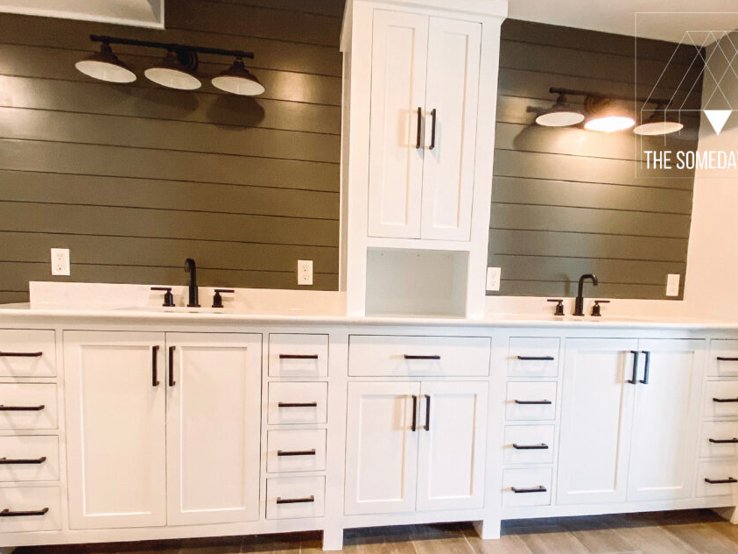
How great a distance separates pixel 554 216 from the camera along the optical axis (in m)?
2.26

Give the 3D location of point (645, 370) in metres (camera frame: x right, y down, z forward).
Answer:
(1.28, 0.43, 1.86)

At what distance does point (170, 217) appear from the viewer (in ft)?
6.65

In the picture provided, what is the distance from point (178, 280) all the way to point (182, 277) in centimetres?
2

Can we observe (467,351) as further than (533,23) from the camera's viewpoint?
No

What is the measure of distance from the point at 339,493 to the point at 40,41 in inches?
96.7

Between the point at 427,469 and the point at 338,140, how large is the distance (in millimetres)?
1606

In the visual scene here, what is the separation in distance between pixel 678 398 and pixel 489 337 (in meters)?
0.99

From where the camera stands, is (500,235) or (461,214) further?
(500,235)

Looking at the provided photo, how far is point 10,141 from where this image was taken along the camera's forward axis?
1950 millimetres

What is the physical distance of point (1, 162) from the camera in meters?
1.95

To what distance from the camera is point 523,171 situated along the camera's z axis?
7.31 feet

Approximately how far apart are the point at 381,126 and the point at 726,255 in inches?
78.2

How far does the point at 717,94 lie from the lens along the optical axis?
87.2 inches

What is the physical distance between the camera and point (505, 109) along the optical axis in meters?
2.19

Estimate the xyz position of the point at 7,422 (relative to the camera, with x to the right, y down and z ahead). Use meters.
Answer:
(-1.36, 0.55, 1.59)

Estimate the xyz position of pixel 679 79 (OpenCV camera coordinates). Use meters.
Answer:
(1.80, -1.14, 2.29)

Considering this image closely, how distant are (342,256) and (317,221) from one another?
24 centimetres

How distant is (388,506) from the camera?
1.76m

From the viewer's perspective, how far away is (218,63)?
200cm

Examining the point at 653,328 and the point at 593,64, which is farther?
the point at 593,64
